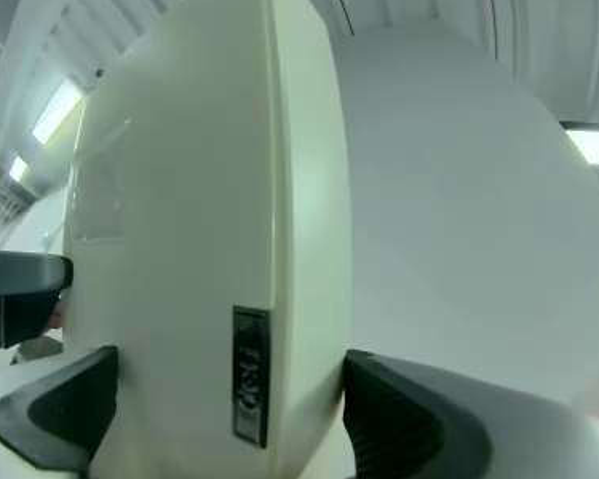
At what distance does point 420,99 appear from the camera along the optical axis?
0.562m

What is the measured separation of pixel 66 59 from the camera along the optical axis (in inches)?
38.45

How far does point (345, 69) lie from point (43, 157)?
3661 millimetres

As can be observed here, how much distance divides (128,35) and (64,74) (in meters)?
0.827

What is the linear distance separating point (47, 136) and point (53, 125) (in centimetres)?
24.9

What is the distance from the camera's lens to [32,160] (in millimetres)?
1947

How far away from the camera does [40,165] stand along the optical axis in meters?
2.021

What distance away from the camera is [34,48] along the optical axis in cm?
81.2

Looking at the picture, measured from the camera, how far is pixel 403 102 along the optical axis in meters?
0.579

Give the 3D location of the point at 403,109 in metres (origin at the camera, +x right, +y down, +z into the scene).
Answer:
(0.274, -0.315, 0.567)

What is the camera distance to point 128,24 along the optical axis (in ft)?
2.897

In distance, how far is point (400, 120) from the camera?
0.550 meters

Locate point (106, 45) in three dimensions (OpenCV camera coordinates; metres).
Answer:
(-1.188, -1.323, 0.963)
